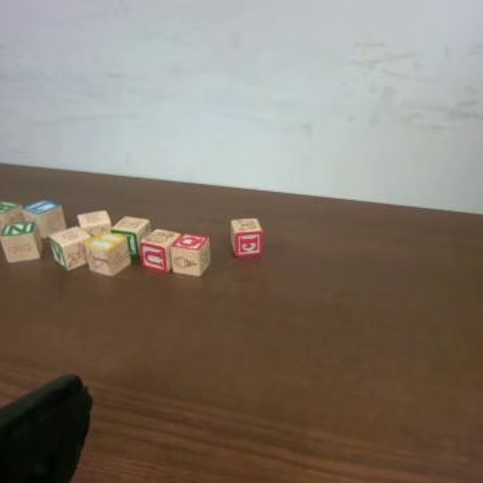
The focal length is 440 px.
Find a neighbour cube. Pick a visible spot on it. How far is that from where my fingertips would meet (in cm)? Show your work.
Where the fingertips would meet: pixel (293, 399), depth ≈ 9.5 cm
Neighbour cube: pixel (22, 242), depth ≈ 43.7 cm
Forward = object depth - fingertip depth = 43.7 - 9.5 = 34.2 cm
Right of the fingertips ≈ -27.5 cm
Down from the fingertips ≈ -3.2 cm
Total distance = √(forward² + right² + down²) = √(34.2² + (-27.5)² + (-3.2)²) = 44.0 cm
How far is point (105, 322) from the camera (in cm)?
36.6
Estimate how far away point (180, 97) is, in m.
0.59
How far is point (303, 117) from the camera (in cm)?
57.6
